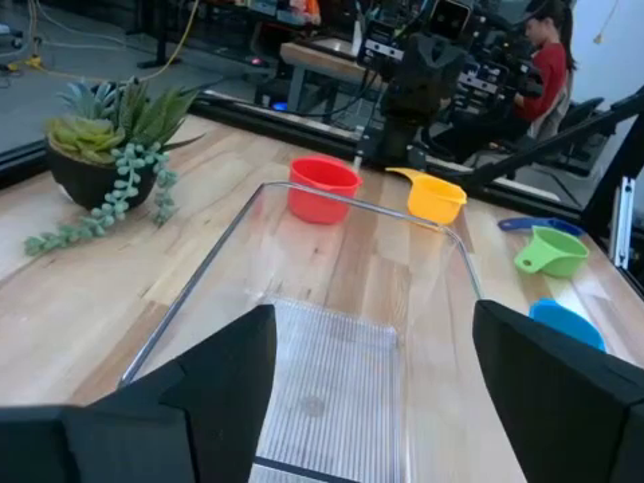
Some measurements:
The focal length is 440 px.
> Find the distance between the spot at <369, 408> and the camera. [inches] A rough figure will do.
Looks like 11 in.
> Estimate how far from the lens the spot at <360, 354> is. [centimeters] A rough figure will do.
It's roughly 33 cm from the lens.
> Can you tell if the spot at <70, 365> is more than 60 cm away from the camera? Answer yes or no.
No
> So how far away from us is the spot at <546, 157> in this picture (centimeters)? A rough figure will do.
Its depth is about 68 cm.
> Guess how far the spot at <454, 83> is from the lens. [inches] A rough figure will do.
20 in.
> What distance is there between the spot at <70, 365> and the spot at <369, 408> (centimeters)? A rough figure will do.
The distance is about 19 cm.
